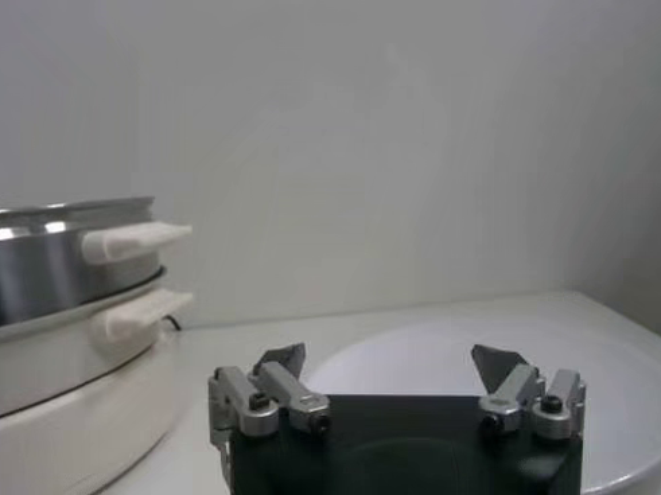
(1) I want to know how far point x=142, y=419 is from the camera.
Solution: 383 millimeters
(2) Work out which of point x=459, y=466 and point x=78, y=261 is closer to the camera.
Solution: point x=459, y=466
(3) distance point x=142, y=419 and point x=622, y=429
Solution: 386 millimeters
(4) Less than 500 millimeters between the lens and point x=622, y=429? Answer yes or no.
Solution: yes
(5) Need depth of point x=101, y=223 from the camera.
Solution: 351 millimeters
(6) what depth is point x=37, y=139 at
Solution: 742 millimeters
